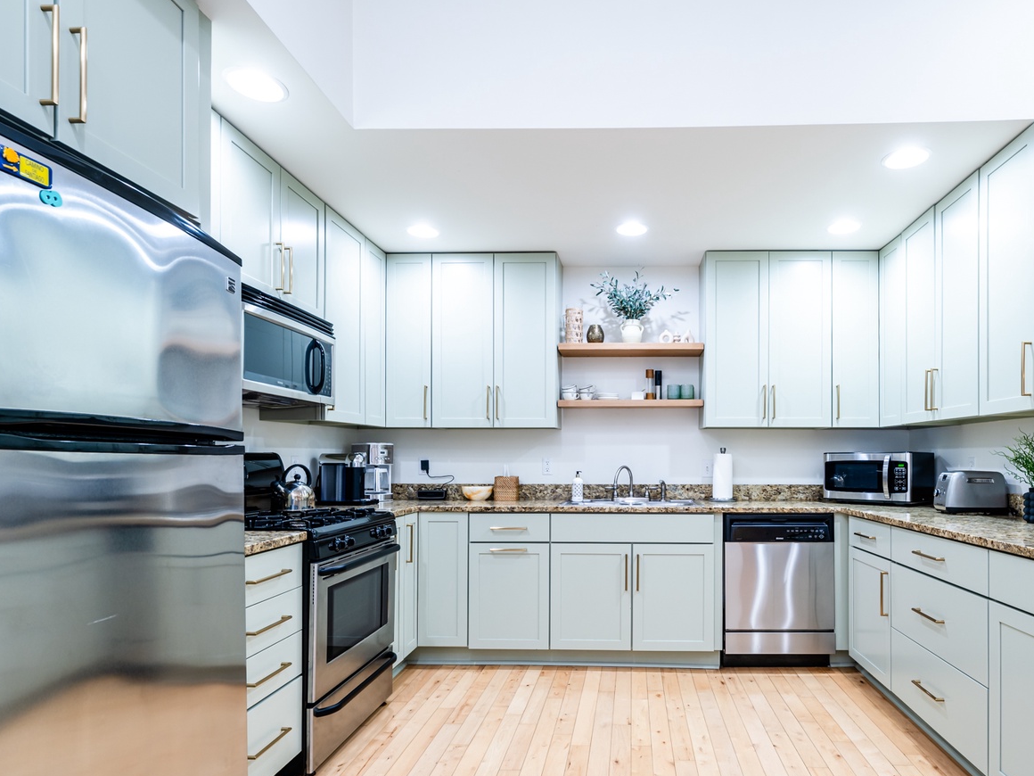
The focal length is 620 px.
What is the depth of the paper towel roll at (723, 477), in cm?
384.8
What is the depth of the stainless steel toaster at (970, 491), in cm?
285.0
